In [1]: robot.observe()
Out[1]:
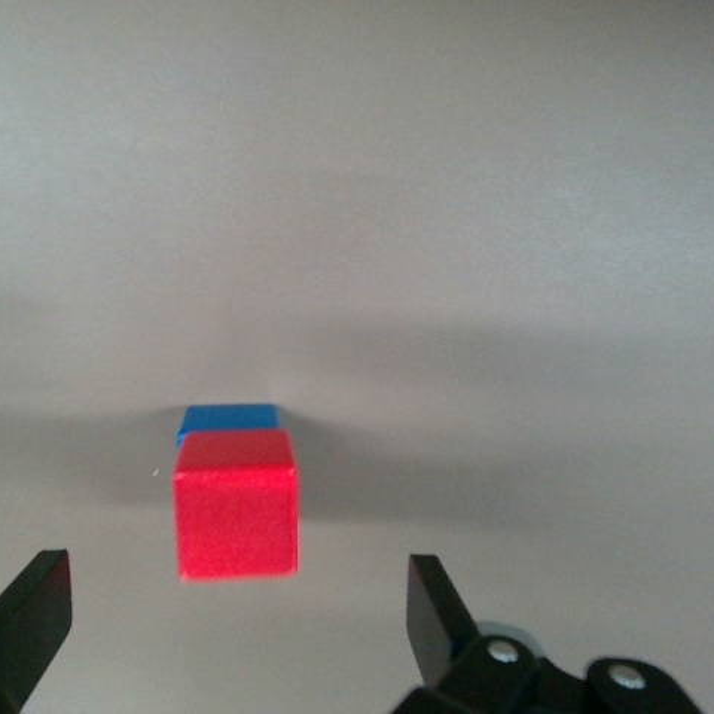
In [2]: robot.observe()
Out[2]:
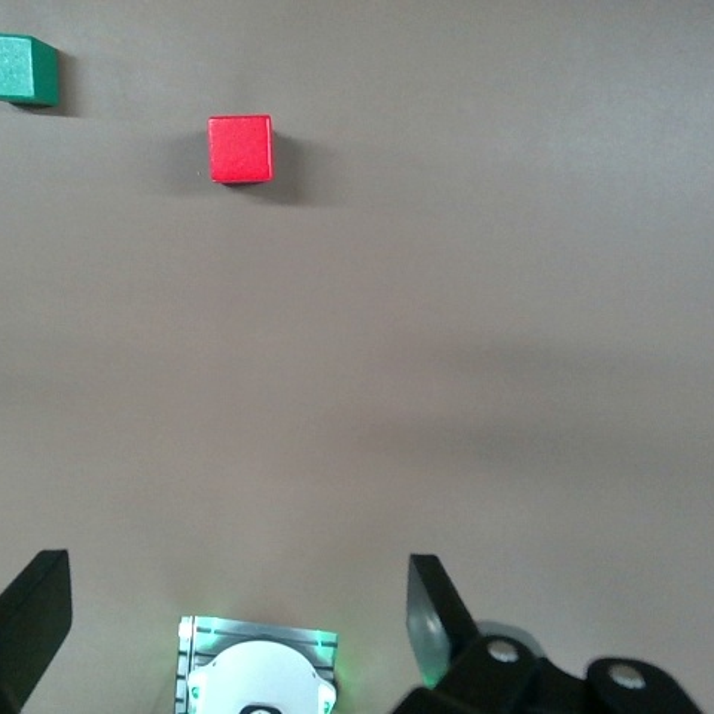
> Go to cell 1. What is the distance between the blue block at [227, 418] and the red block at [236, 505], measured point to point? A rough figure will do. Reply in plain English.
Between the blue block at [227, 418] and the red block at [236, 505], the distance is 7 cm.
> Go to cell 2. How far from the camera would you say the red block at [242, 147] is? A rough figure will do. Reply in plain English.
The camera sees the red block at [242, 147] at a depth of 46 cm.
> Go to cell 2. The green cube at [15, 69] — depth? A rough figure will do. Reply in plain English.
The camera depth at the green cube at [15, 69] is 48 cm.
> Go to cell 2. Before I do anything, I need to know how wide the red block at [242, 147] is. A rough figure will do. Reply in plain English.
The estimated width of the red block at [242, 147] is 5 cm.
